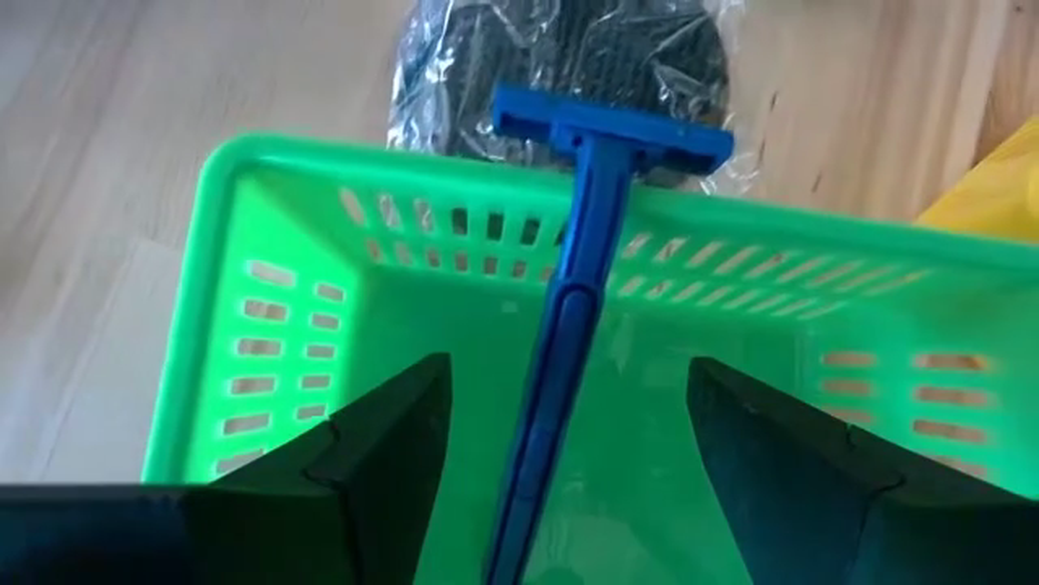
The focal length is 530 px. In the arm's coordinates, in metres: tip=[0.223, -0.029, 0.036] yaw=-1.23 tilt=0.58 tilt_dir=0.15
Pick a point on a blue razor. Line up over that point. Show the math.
Blue razor: pixel (569, 309)
Going straight down, the gripper lands at: (543, 395)
Offset right in the picture: about -0.006 m, ignoring height (the point only appears right of the landing spot because of the viewpoint)
Offset up in the picture: about 0.011 m
Picture right, in the arm's axes = (cos(yaw), sin(yaw)) = (cos(-1.23), sin(-1.23)) = (0.334, -0.942)
Picture up, in the arm's axes = (-sin(yaw), cos(yaw)) = (0.942, 0.334)
Move = offset right * picture right + offset up * picture up = -0.006 * (0.334, -0.942) + 0.011 * (0.942, 0.334) = (0.008, 0.009) m
New position = tip + move = (0.223, -0.029) + (0.008, 0.009) = (0.231, -0.020) m
Distance to move = sqrt(0.008^2 + 0.009^2) = 0.012 m
Lined up before the move (within 0.02 m)? 0.012 < 0.02, so yes
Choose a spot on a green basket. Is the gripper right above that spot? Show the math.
Green basket: pixel (262, 244)
Going straight down, the gripper lands at: (543, 395)
Offset right in the picture: about -0.060 m
Offset up in the picture: about 0.025 m
Picture right, in the arm's axes = (cos(yaw), sin(yaw)) = (cos(-1.23), sin(-1.23)) = (0.334, -0.942)
Picture up, in the arm's axes = (-sin(yaw), cos(yaw)) = (0.942, 0.334)
Move = offset right * picture right + offset up * picture up = -0.060 * (0.334, -0.942) + 0.025 * (0.942, 0.334) = (0.004, 0.065) m
New position = tip + move = (0.223, -0.029) + (0.004, 0.065) = (0.227, 0.036) m
Distance to move = sqrt(0.004^2 + 0.065^2) = 0.065 m
Lined up (within 0.02 m)? 0.065 >= 0.02, so no
